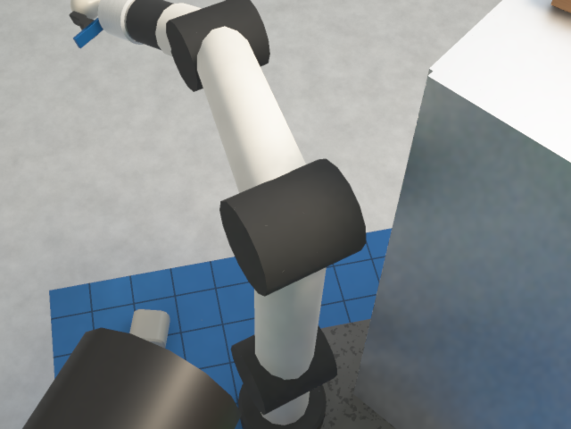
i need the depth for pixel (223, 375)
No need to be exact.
1.0 m
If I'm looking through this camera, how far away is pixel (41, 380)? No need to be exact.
1.7 m
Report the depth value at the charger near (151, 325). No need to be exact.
1.0 m
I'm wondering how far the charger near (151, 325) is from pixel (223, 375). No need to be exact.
0.1 m
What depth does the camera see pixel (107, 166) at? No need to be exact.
2.0 m
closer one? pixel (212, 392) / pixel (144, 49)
pixel (212, 392)
